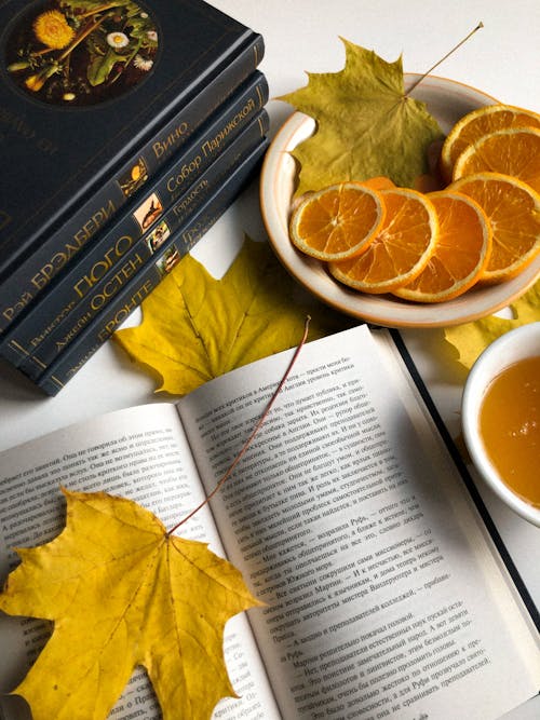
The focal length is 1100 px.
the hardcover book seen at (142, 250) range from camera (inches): 24.4
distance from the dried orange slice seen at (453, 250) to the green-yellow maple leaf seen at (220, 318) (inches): 5.4
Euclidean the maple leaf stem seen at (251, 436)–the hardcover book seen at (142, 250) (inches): 4.8
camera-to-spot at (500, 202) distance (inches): 24.6
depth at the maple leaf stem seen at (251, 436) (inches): 23.3
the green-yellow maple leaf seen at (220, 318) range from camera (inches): 25.1
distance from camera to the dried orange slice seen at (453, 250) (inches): 24.2
